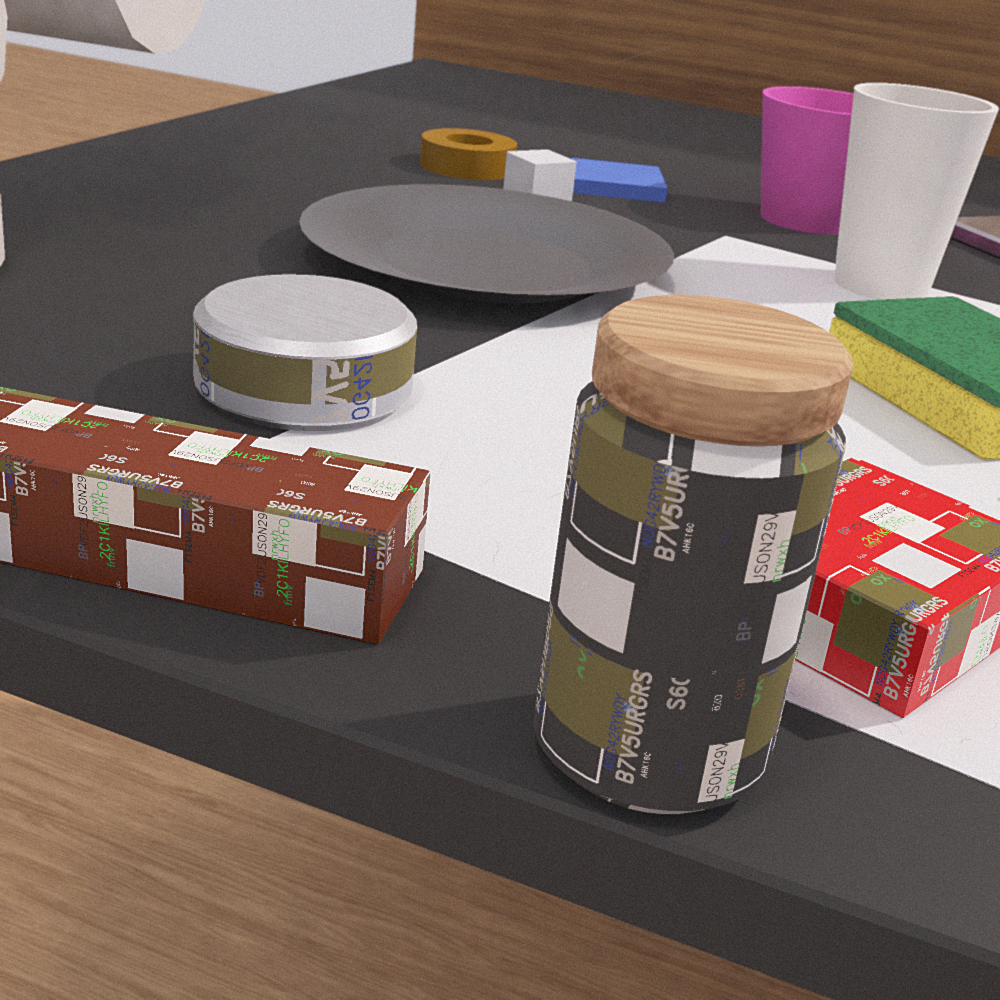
- Quick one: depth of the box near (901, 589)? A rough figure will do.
- 37 centimeters
- Assess if the cup near (804, 157) is at a larger distance from the camera than pixel (507, 300).
- Yes
- Estimate the distance between the camera and the block near (540, 173). A rough figure will do.
- 79 centimeters
